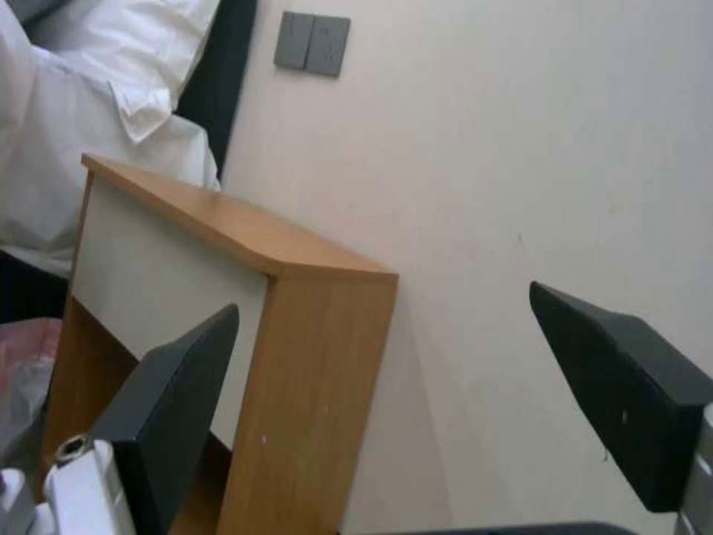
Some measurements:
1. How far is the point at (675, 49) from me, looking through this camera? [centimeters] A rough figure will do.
About 47 centimeters from the camera.
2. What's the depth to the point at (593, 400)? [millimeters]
The depth is 95 millimeters.
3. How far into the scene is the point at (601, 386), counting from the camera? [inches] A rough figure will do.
4 inches, roughly.
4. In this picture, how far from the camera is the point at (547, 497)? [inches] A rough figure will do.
20 inches from the camera.
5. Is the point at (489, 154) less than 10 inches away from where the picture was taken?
Nope
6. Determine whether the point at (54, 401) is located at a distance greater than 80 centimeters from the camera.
Nope
